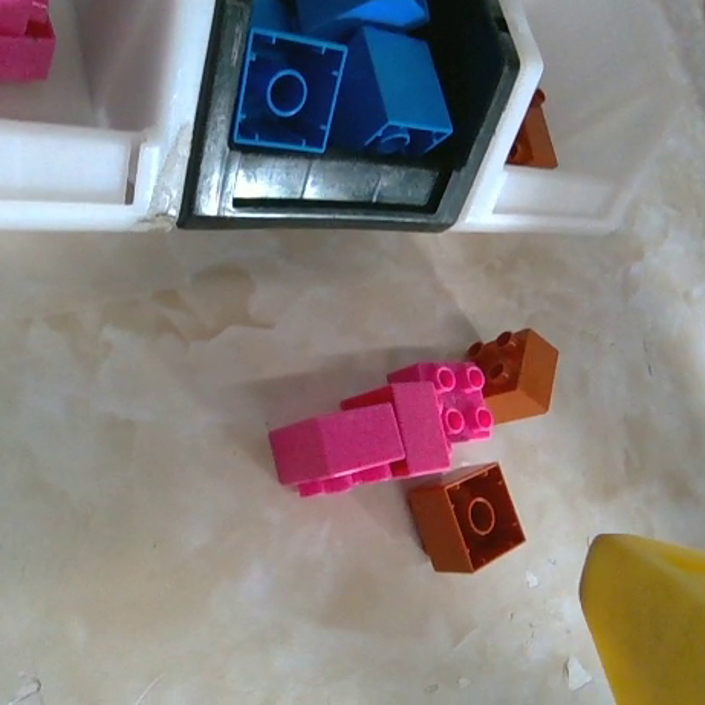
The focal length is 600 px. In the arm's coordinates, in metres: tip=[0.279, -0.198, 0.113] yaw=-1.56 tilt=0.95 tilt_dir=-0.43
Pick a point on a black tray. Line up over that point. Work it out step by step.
Black tray: at (334, 202)
Going straight down, the gripper lands at: (106, 567)
Offset right in the image ≈ 0.055 m
Offset up in the image ≈ 0.121 m
Image right, in the arm's axes = (cos(yaw), sin(yaw)) = (cos(-1.56), sin(-1.56)) = (0.011, -1.000)
Image up, in the arm's axes = (-sin(yaw), cos(yaw)) = (1.000, 0.011)
Move = offset right × image right + offset up × image up = 0.055 × (0.011, -1.000) + 0.121 × (1.000, 0.011) = (0.122, -0.054) m
New position = tip + move = (0.279, -0.198) + (0.122, -0.054) = (0.401, -0.252) m
Distance to move = √(0.122² + (-0.054)²) = 0.133 m
Lined up to begin with (within 0.02 m)? 0.133 ≥ 0.02, so no
